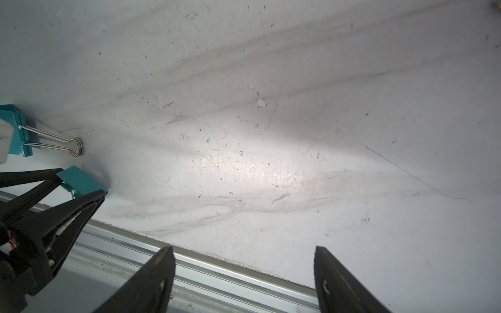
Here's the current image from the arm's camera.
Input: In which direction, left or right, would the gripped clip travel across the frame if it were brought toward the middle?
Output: right
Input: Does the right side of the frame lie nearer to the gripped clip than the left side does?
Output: no
